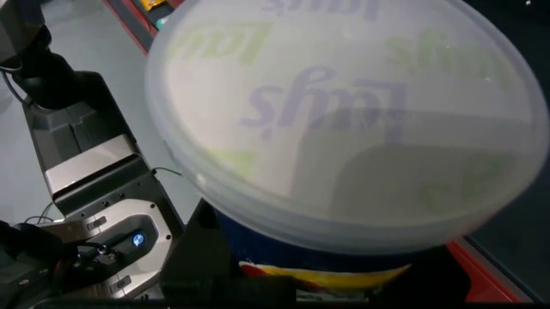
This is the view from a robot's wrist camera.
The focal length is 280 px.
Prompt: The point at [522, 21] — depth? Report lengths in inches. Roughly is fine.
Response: 13

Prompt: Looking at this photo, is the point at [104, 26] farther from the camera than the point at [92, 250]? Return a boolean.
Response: true

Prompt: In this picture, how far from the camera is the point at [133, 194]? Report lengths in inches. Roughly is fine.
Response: 18

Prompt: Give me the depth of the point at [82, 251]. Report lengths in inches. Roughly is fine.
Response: 17

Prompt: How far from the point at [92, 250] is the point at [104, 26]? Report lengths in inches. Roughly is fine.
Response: 77

